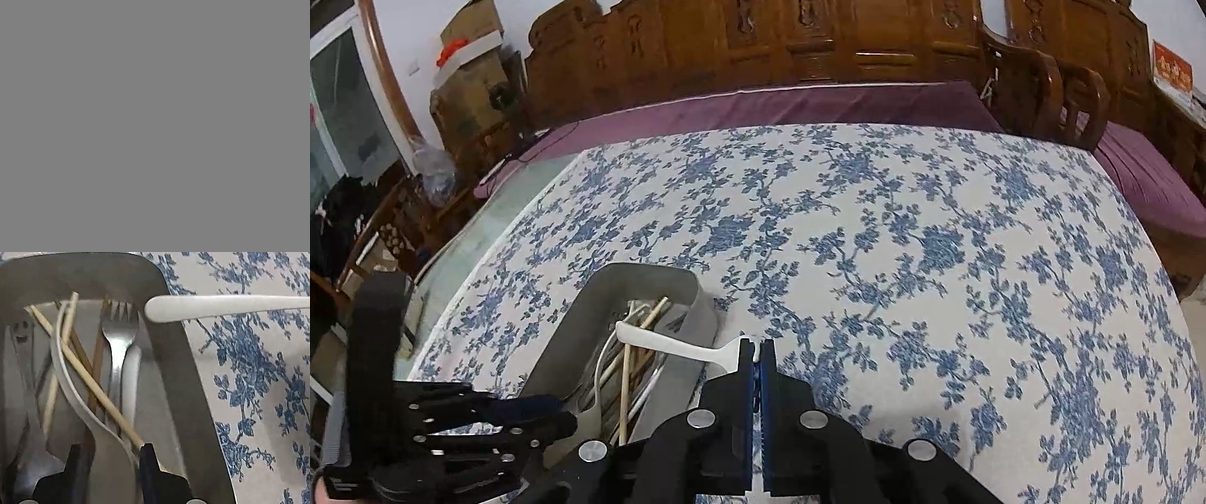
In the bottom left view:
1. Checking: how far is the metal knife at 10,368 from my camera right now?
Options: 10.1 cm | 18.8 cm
18.8 cm
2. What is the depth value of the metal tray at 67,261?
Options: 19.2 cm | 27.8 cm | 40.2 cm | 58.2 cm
19.2 cm
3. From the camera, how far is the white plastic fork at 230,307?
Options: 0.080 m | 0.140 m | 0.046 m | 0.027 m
0.140 m
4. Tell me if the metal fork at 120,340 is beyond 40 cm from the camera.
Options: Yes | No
No
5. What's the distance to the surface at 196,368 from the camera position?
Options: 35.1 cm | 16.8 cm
16.8 cm
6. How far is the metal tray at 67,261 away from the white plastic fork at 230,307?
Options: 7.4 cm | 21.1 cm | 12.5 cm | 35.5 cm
12.5 cm
